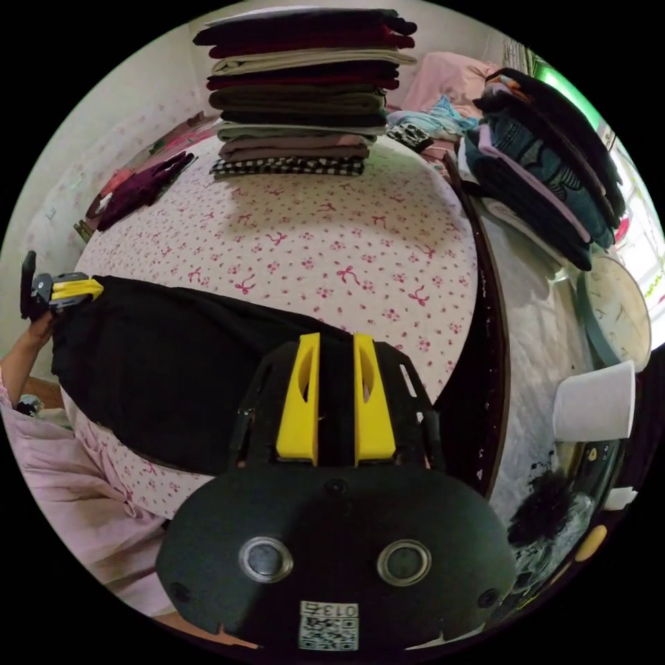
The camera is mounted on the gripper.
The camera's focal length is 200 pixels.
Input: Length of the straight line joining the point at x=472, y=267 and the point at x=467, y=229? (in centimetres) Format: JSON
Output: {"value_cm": 13.3}
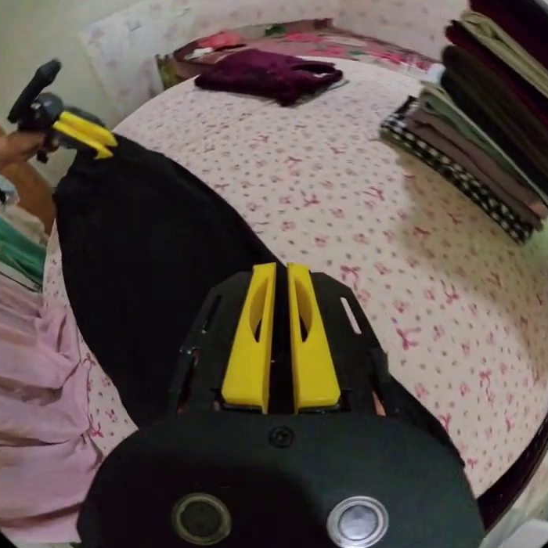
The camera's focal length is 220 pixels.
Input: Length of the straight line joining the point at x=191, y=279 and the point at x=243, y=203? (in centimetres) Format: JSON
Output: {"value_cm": 17.2}
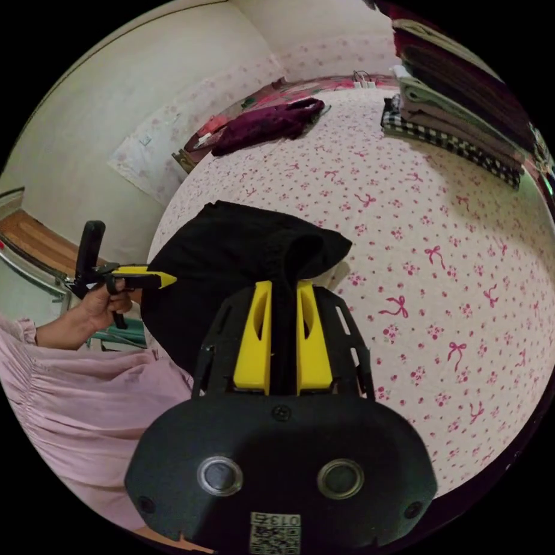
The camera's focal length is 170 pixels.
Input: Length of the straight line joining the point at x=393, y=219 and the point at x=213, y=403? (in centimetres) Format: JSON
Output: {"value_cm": 33.5}
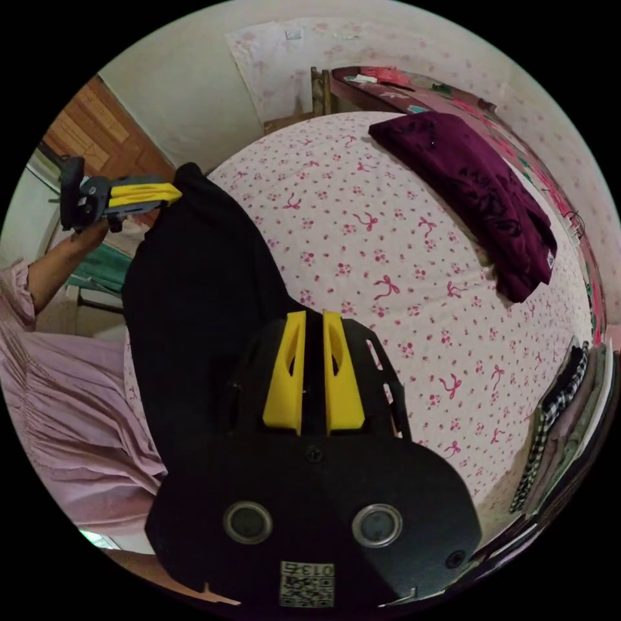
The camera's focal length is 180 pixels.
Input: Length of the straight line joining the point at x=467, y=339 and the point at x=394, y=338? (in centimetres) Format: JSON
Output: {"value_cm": 12.8}
